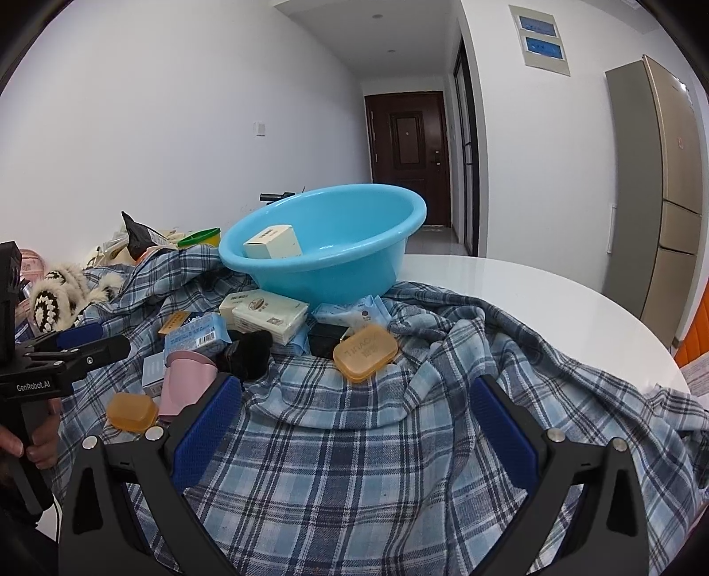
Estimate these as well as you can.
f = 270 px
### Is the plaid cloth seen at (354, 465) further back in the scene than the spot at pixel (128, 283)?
no

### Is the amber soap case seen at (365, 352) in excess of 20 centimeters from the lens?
yes

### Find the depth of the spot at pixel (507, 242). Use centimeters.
~144.7 centimeters

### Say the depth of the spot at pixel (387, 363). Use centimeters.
~25.7 centimeters

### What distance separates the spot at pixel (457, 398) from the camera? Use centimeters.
~19.8 centimeters

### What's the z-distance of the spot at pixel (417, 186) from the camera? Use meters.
~3.908 meters

